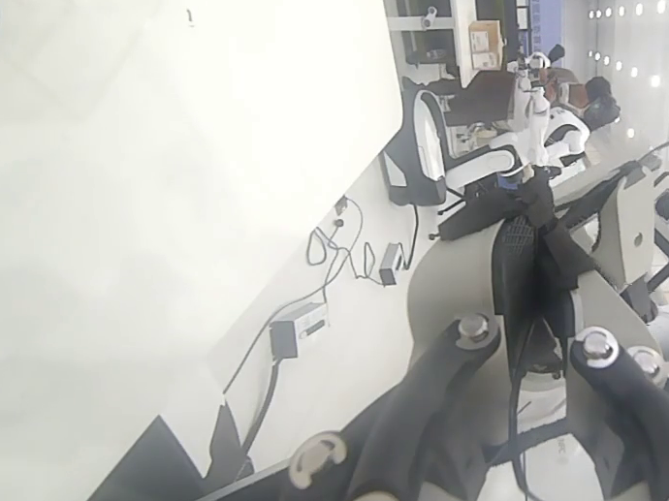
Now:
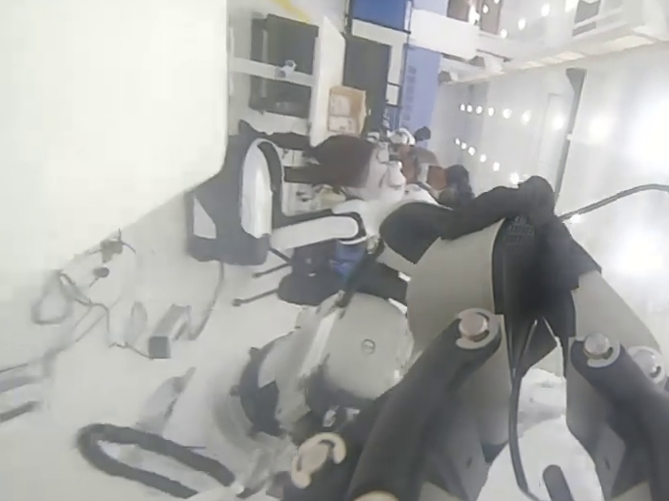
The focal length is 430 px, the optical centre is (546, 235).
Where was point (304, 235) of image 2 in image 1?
[470, 173]
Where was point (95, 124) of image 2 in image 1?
[315, 101]
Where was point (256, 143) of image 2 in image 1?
[419, 96]
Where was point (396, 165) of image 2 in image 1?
[538, 90]
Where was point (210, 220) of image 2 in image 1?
[400, 170]
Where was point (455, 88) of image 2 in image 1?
out of view
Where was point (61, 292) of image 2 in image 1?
[319, 241]
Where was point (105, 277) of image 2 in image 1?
[342, 226]
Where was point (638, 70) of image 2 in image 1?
out of view
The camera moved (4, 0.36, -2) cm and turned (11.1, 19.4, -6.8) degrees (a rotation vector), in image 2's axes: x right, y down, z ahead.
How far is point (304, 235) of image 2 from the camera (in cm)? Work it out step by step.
Match in image 1: (470, 173)
Lens distortion: small
Corrected for the turn = (470, 173) rotated by (-11.1, -19.4, 6.8) degrees = (310, 236)
Shift in x = 310 − 304 = 6 px, too small to triangulate
Depth ≈ 261.1 cm
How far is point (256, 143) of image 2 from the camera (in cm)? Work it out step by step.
Match in image 1: (419, 96)
Lens distortion: small
Corrected for the turn = (419, 96) rotated by (-11.1, -19.4, 6.8) degrees = (263, 144)
Shift in x = 263 − 256 = 7 px, too small to triangulate
Depth ≈ 230.2 cm
